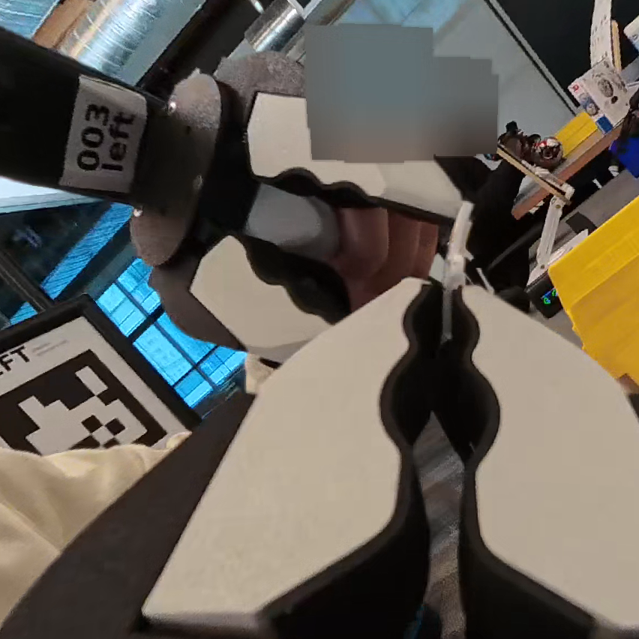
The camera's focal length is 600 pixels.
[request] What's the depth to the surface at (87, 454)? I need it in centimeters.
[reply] approx. 49.8 centimeters
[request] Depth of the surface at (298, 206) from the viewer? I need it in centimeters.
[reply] approx. 23.3 centimeters
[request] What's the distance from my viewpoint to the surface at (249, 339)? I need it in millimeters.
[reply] approx. 193 millimeters
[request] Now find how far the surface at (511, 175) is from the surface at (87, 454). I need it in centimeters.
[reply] approx. 176.6 centimeters
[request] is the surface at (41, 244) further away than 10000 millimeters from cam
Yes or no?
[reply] no
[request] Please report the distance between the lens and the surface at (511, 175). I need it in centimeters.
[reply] approx. 194.6 centimeters
